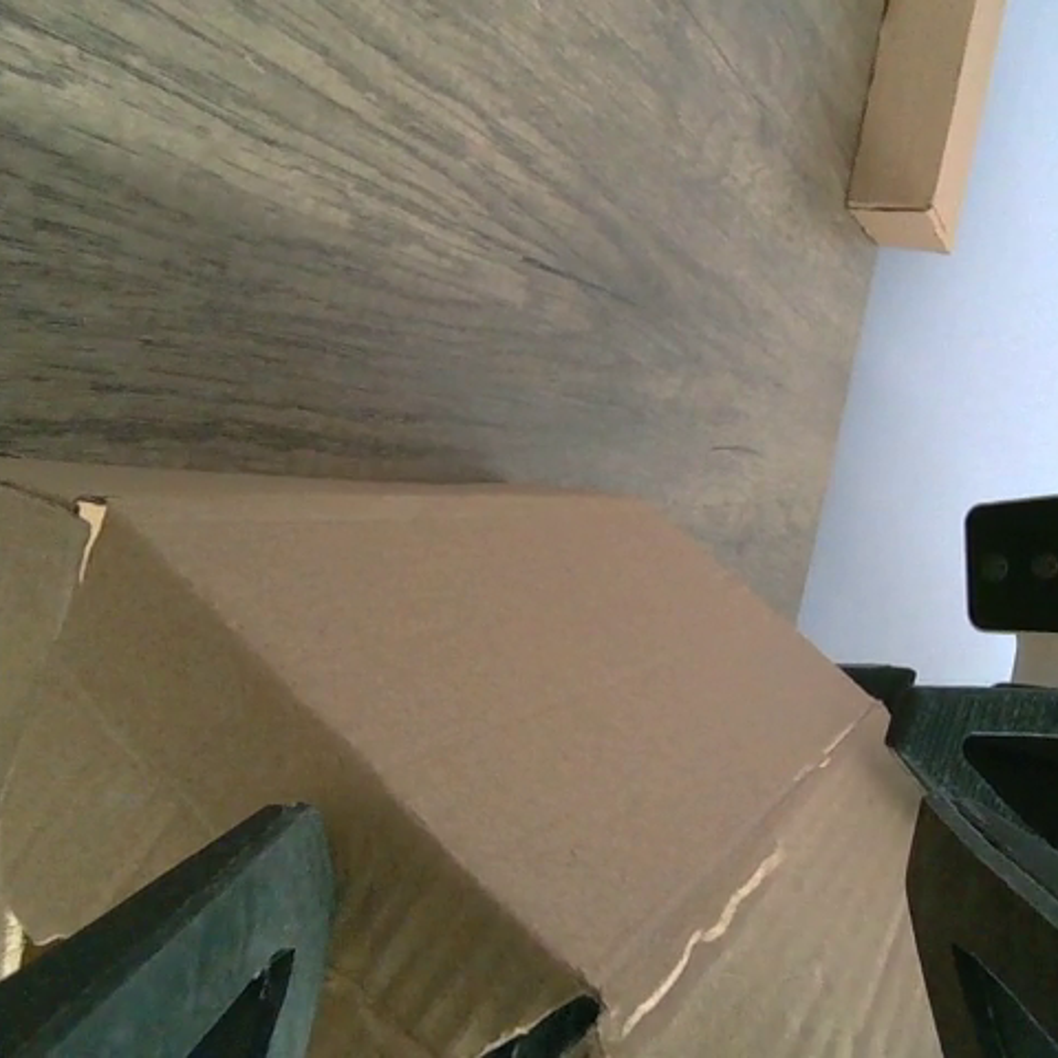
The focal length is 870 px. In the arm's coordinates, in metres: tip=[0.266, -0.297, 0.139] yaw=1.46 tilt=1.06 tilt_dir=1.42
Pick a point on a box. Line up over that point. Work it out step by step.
Box: pixel (594, 783)
Spot straight below the gripper: (491, 796)
Offset right in the picture ~ 0.018 m
Offset up in the picture ~ -0.012 m
Picture right, in the arm's axes = (cos(yaw), sin(yaw)) = (cos(1.46), sin(1.46)) = (0.111, 0.994)
Picture up, in the arm's axes = (-sin(yaw), cos(yaw)) = (-0.994, 0.111)
Move = offset right * picture right + offset up * picture up = 0.018 * (0.111, 0.994) + (-0.012) * (-0.994, 0.111) = (0.014, 0.017) m
Goal = tip + move = (0.266, -0.297) + (0.014, 0.017) = (0.280, -0.280) m
Distance to move = sqrt(0.014**2 + 0.017**2) = 0.022 m
Lined up already (within 0.02 m)? 0.022 >= 0.02, so no
